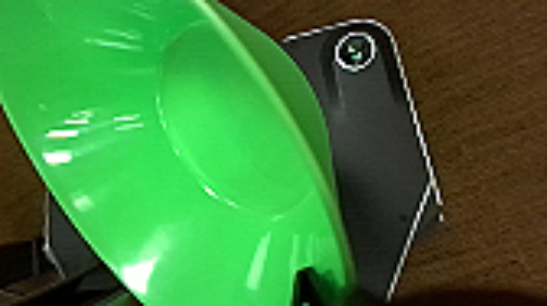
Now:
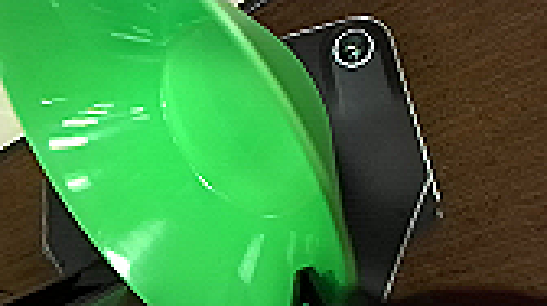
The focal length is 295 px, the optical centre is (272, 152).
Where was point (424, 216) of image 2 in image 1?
[428, 218]
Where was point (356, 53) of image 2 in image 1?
[357, 56]
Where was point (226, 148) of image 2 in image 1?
[222, 156]
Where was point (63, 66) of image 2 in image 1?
[58, 74]
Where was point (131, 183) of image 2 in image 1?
[127, 192]
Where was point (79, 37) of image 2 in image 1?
[74, 44]
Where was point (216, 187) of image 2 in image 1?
[213, 195]
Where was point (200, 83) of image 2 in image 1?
[196, 90]
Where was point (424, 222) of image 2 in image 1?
[428, 225]
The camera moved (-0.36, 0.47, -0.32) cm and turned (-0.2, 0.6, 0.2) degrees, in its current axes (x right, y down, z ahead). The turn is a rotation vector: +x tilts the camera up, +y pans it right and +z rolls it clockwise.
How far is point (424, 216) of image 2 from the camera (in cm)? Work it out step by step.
Match in image 1: (428, 218)
Lens distortion: small
Without the rotation = (428, 218) rotated by (0.2, -0.6, -0.2) degrees = (424, 216)
Parallax in x = 424 − 424 = 0 px, too small to triangulate
Depth ≈ 43.2 cm
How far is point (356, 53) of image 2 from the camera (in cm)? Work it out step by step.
Match in image 1: (357, 56)
Lens distortion: small
Without the rotation = (357, 56) rotated by (0.2, -0.6, -0.2) degrees = (353, 55)
Parallax in x = 353 − 356 = -3 px, too small to triangulate
Depth ≈ 44.9 cm
